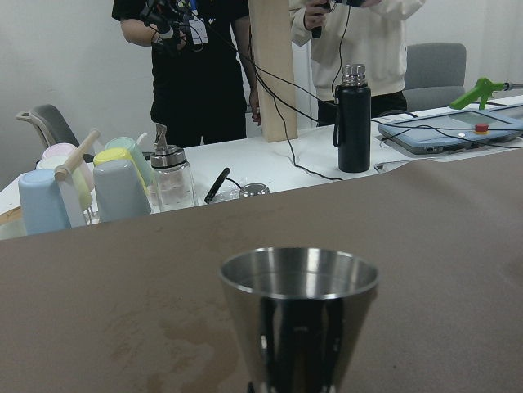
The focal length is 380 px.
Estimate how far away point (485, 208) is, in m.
0.439
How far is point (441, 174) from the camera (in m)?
0.527
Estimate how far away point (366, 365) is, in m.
0.262
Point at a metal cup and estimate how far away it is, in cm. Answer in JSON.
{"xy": [298, 302], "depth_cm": 17.1}
